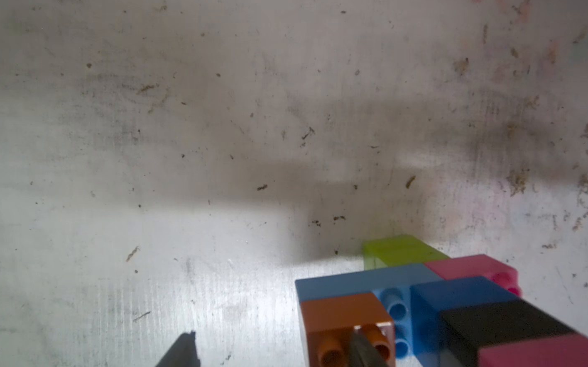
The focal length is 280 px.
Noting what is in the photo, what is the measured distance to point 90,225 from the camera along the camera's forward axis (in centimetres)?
15.1

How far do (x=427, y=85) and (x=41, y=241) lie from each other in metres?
0.242

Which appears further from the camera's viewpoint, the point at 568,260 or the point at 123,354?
the point at 568,260

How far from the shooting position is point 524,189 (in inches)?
7.51

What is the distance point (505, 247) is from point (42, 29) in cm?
30.1

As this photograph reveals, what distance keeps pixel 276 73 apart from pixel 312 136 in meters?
0.039

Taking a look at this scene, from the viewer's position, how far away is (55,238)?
0.488 ft

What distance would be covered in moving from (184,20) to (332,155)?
10.8cm

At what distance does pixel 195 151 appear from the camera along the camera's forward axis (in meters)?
0.157

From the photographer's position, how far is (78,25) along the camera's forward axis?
0.141 metres

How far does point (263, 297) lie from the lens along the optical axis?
0.171 m

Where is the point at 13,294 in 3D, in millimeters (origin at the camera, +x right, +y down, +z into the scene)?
(-165, 61, 148)

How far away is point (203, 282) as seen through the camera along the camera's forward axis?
16.5 cm

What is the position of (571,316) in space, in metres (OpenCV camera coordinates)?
(0.192, 0.087, 0.207)

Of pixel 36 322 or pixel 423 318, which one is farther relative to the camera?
pixel 36 322

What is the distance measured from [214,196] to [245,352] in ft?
0.316

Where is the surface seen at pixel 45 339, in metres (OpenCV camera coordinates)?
(-0.150, 0.088, 0.153)

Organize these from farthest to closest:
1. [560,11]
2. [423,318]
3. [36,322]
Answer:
[560,11], [36,322], [423,318]

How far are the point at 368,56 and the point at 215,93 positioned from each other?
0.090m

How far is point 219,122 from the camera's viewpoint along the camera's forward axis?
157mm

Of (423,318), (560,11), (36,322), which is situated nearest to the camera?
(423,318)

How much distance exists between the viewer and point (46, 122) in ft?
0.469
